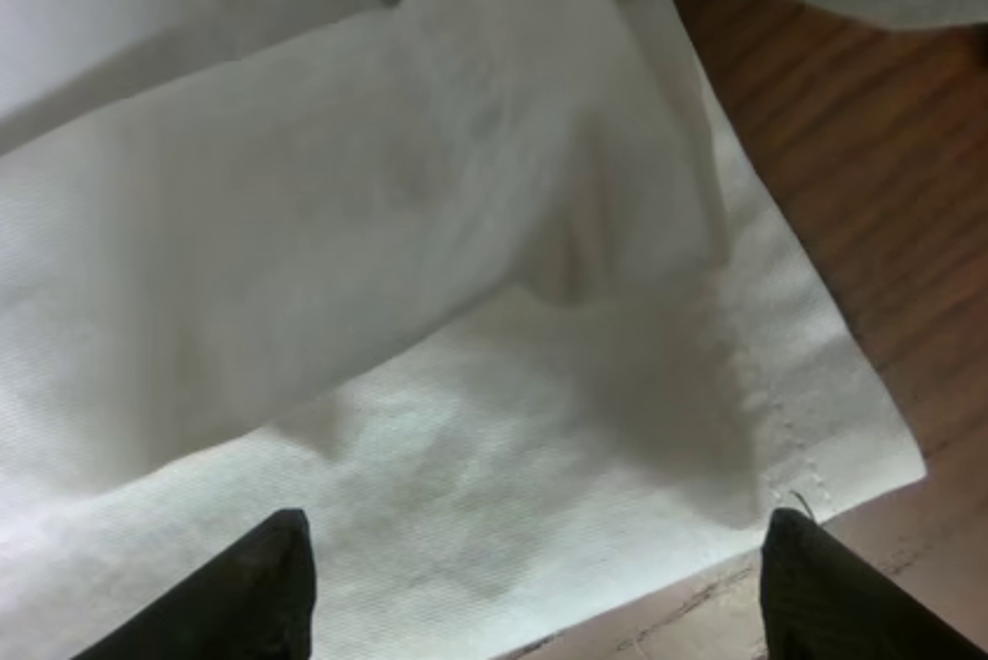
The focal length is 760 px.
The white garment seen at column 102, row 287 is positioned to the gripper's left.
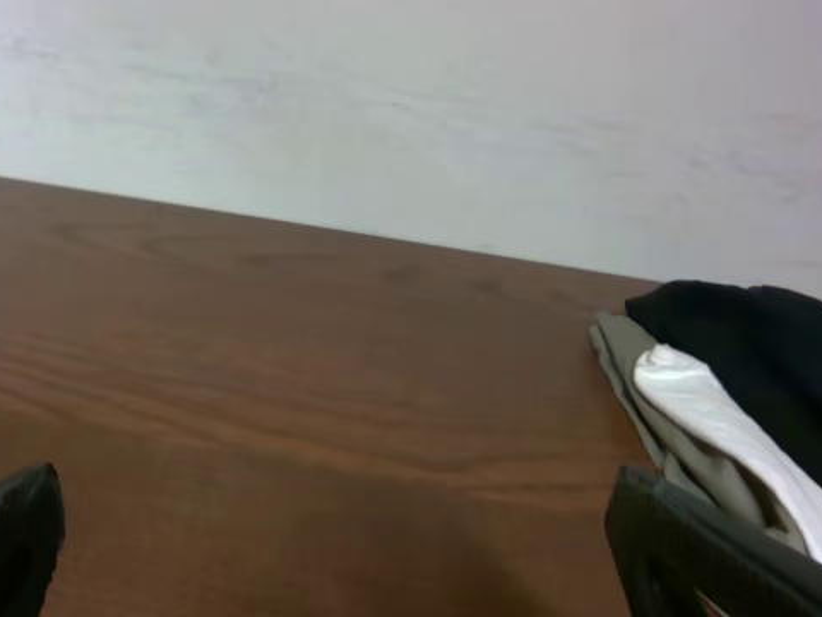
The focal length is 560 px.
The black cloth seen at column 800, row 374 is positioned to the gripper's right.
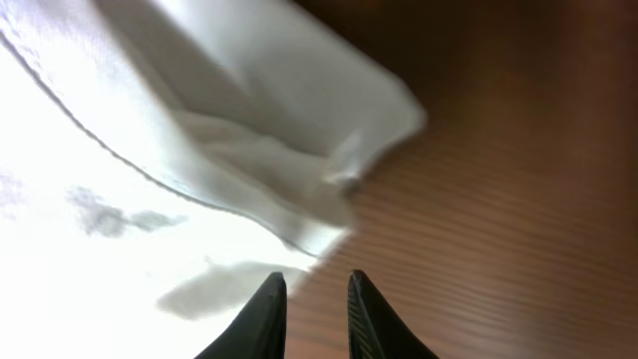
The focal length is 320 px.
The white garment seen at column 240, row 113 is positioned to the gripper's left.
